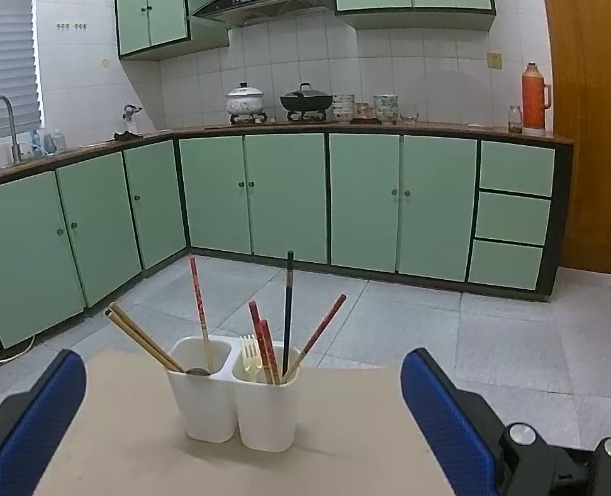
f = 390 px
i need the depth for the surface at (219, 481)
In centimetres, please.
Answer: about 38.2 centimetres
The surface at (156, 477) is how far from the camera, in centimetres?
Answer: about 37.6 centimetres
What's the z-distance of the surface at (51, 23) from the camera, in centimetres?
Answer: about 167.2 centimetres
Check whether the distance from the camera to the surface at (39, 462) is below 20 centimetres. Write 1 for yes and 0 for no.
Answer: 1
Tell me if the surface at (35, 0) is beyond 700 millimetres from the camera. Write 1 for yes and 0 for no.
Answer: 1
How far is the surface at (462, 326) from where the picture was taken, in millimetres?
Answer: about 1567 millimetres
